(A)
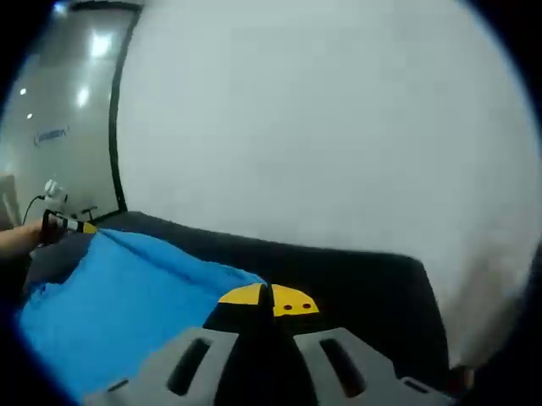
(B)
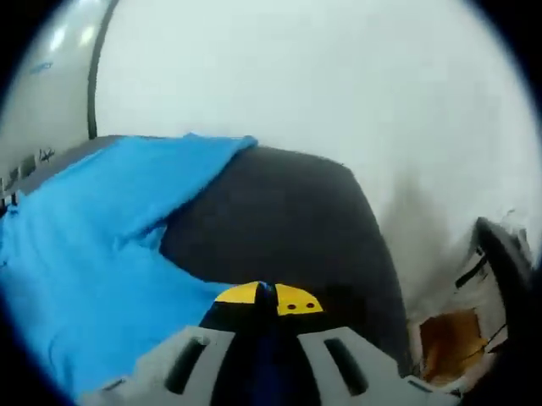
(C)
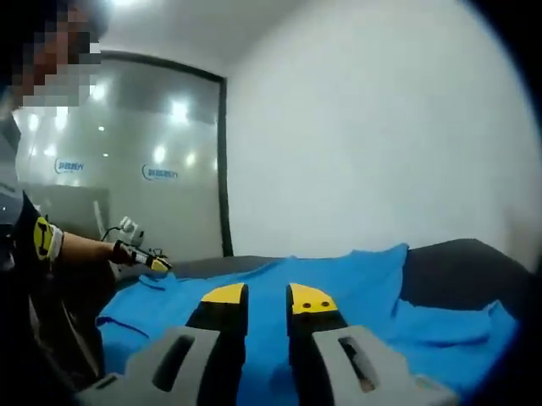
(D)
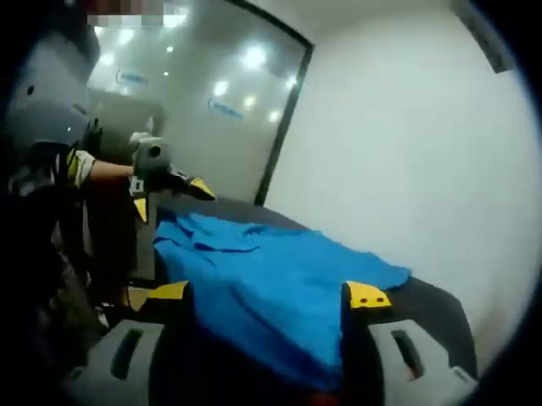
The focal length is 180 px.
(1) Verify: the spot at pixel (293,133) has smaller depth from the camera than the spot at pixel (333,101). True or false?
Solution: False
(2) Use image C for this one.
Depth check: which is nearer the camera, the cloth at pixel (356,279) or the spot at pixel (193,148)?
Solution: The cloth at pixel (356,279)
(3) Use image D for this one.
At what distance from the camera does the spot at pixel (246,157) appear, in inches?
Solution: 46.1 inches
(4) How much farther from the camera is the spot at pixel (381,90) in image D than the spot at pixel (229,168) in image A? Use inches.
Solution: 11.0 inches
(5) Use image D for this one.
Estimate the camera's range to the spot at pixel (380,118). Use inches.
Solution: 26.3 inches
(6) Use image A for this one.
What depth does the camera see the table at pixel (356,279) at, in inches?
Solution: 8.7 inches
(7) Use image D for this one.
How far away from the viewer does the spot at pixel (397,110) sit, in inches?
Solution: 23.3 inches
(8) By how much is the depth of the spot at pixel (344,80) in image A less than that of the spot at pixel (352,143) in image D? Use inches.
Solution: 22.1 inches
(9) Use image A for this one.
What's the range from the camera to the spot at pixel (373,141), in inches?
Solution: 9.4 inches
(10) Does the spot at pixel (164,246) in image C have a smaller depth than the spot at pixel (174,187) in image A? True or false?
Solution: False
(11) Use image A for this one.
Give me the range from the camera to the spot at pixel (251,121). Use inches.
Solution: 12.8 inches
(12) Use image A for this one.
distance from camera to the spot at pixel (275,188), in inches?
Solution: 13.6 inches
